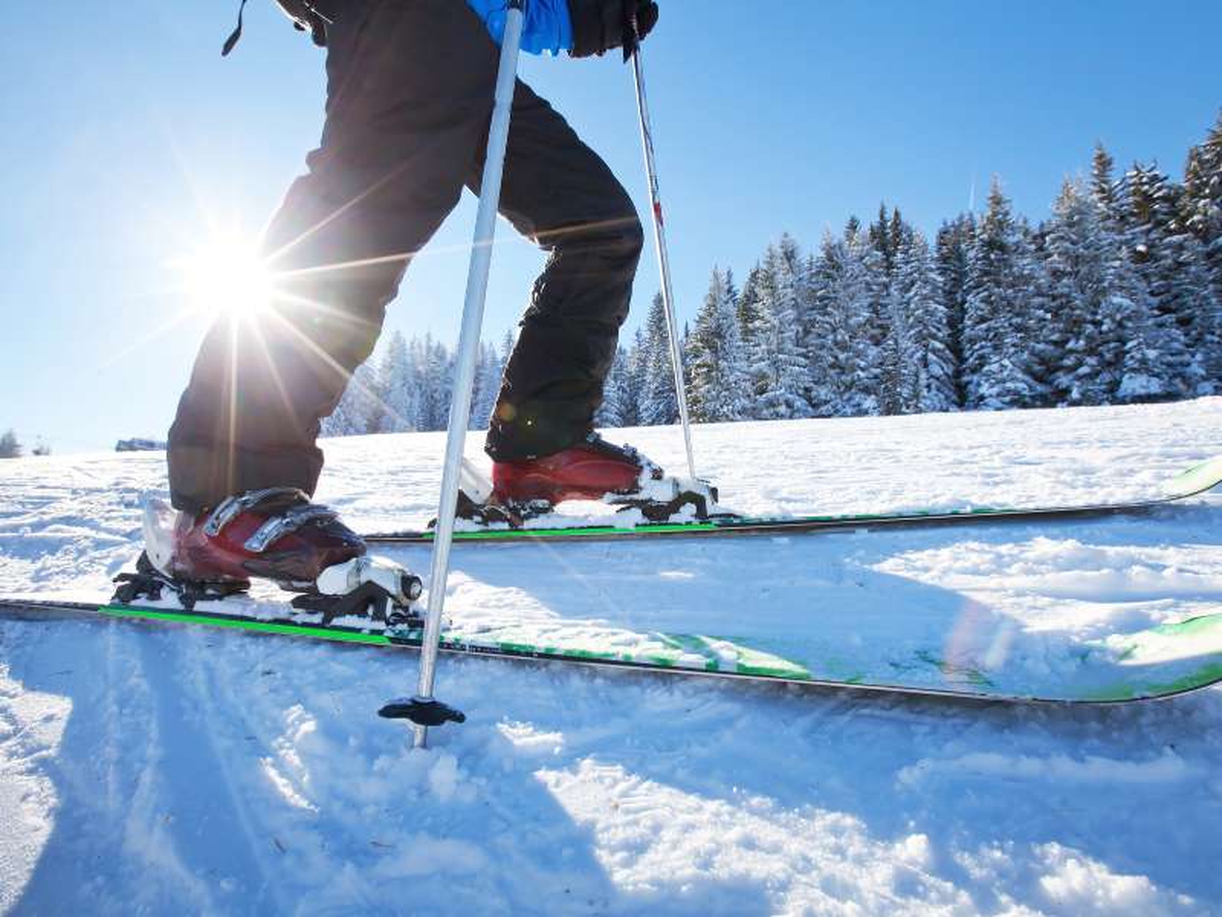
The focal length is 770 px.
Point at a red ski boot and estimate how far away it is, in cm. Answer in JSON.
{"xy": [591, 482], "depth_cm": 111.1}
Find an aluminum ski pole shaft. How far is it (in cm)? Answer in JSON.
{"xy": [663, 259], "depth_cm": 127.1}
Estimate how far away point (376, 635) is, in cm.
67.4
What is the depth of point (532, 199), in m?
1.066
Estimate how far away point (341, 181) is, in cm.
75.8
